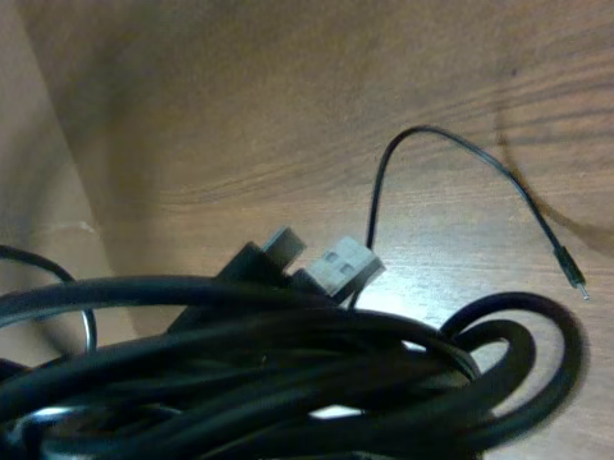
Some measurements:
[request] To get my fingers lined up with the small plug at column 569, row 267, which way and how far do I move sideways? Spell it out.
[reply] Thirteen centimetres to the right.
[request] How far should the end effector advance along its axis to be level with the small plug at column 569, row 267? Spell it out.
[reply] Twelve centimetres.
